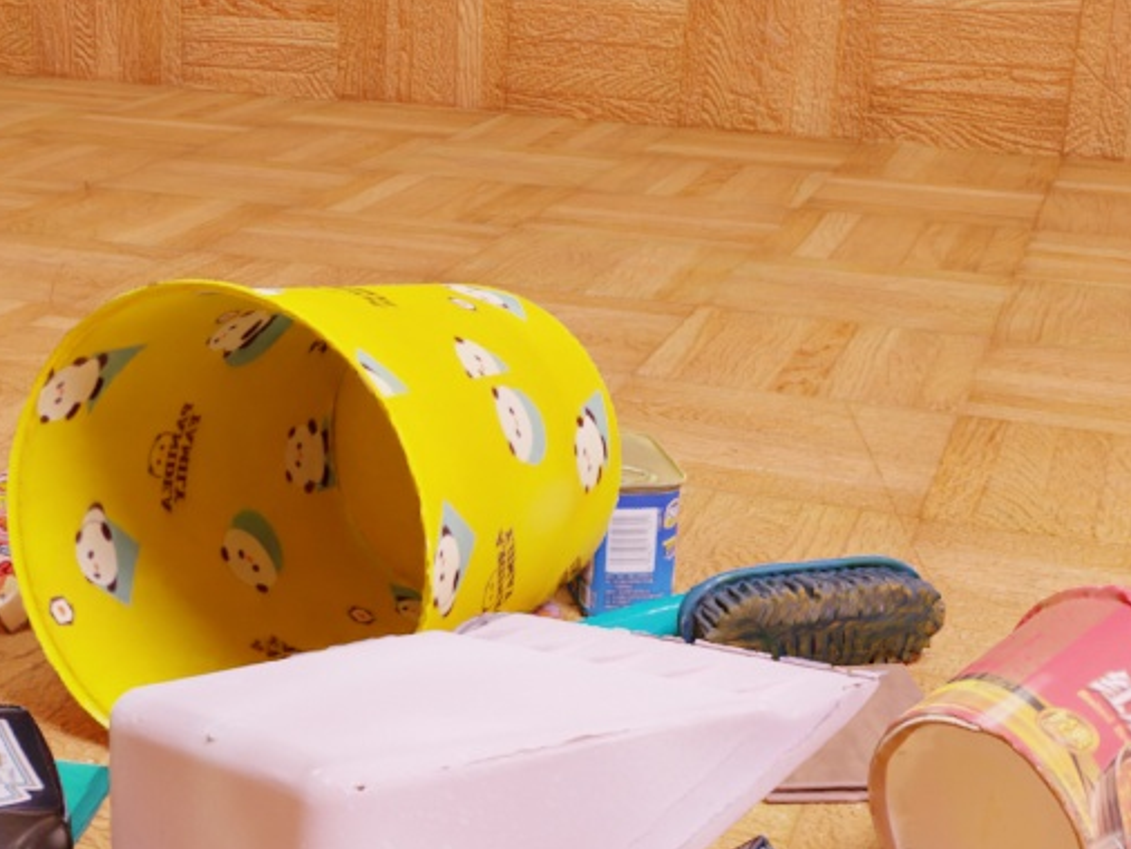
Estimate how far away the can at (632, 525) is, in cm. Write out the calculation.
Opposite edges: (637, 432), (596, 613)
Real size ≈ 10.5 cm
Apparent size = √((637 − 596)² + (613 − 432)²) = 186 px
Focal length ≈ 2050 px
Depth = focal length × real size ÷ apparent size = 2050 × 10.5 ÷ 186 = 115.7 cm
